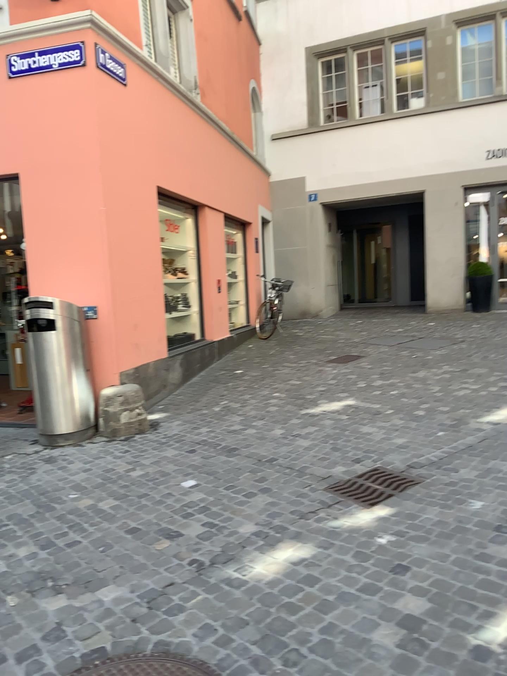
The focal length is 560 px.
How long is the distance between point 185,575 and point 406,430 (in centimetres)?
241

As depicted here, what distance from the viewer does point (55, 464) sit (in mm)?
4301

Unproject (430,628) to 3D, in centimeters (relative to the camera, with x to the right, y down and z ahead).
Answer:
(64, 106, 204)

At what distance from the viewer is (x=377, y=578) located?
240cm

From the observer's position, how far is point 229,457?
418 centimetres

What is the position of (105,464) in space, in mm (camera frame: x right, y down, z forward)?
(-1110, 960, 4203)

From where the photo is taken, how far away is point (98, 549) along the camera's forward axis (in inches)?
113

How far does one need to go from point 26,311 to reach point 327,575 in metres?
3.48

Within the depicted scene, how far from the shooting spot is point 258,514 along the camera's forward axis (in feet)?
10.3

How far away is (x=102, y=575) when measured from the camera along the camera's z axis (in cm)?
261

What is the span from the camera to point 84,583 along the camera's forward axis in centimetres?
255

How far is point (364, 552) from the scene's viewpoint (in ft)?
8.66

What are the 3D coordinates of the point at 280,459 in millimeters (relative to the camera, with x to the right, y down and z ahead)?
(182, 885, 4039)

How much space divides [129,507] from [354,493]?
135 cm

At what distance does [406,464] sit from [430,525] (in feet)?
2.90

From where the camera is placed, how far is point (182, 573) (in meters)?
2.57
